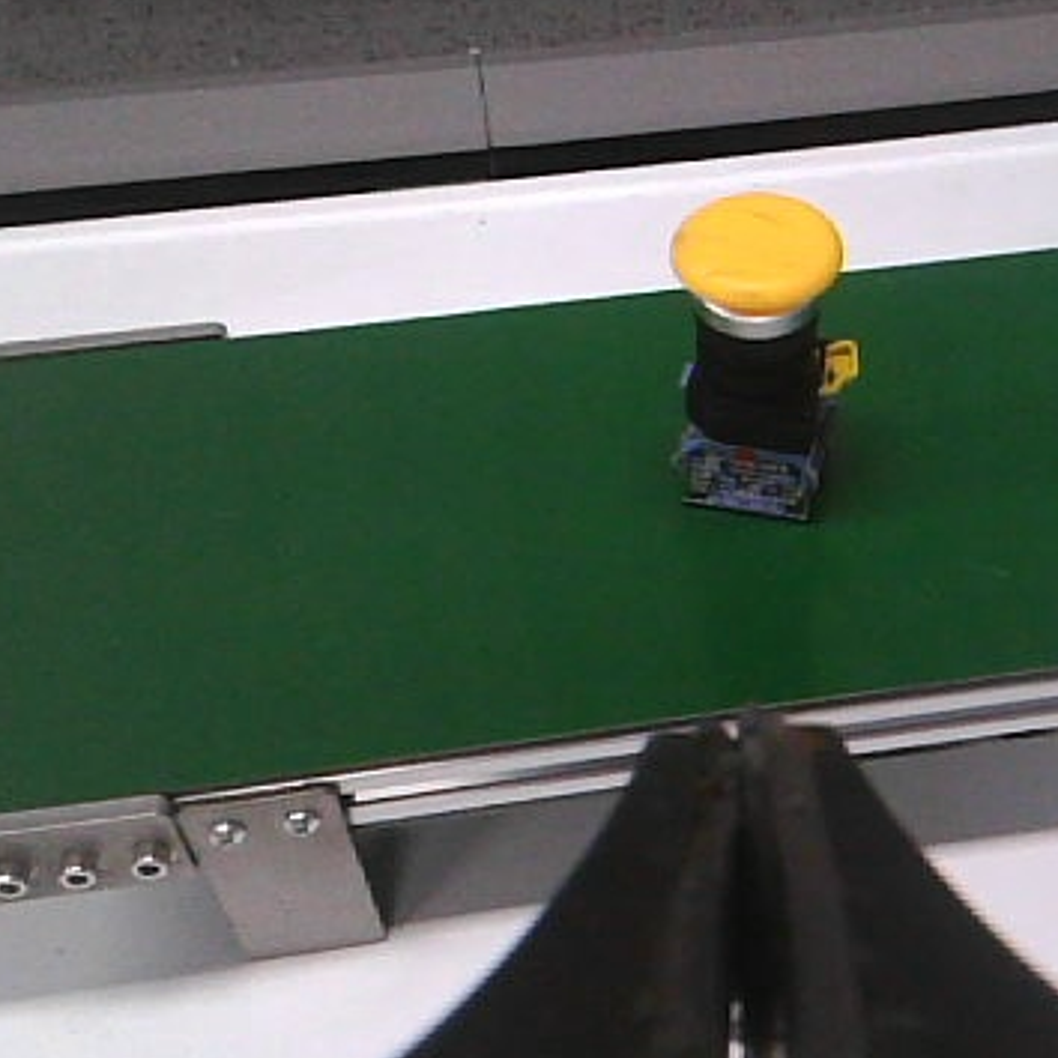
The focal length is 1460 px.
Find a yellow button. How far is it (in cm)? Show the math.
Pixel: (760, 255)
Edges: (673, 254), (841, 254)
Apparent span = 841 - 673 = 168 px
Real span ~ 3.6 cm
Depth = focal length * real span / apparent span = 1460 * 3.6 / 168 = 31.3 cm
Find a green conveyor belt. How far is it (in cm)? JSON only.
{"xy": [267, 557], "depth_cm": 35.6}
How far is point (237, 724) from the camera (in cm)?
32.2
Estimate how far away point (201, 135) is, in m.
0.555
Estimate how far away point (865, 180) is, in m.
0.581
